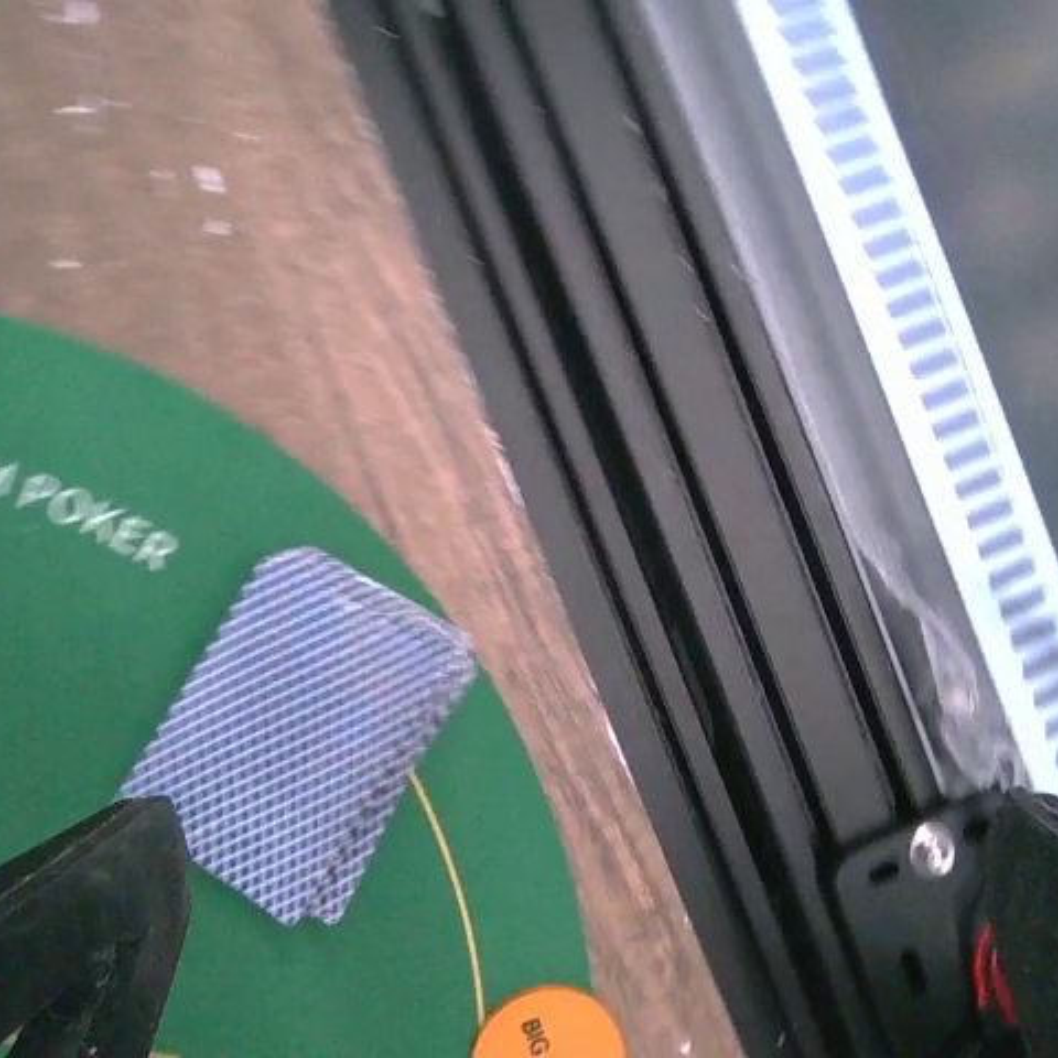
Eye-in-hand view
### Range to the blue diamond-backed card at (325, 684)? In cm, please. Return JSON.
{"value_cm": 24}

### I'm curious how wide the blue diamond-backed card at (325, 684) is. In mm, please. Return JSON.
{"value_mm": 67}

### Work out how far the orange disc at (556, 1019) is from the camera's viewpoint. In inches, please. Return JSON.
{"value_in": 11}

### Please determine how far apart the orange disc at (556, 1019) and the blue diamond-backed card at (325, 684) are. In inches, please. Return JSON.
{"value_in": 5}

